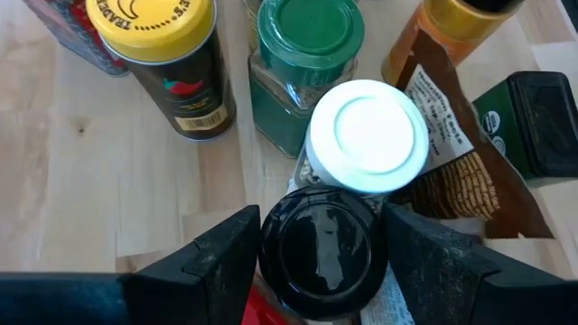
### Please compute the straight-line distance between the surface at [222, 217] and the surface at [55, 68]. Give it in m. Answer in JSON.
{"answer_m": 0.171}

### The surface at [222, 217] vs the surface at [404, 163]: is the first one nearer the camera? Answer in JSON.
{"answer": false}

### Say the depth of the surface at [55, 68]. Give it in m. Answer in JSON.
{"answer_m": 0.218}

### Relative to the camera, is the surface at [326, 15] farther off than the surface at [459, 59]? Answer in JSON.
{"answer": false}

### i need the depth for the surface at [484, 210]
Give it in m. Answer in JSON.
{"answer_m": 0.107}

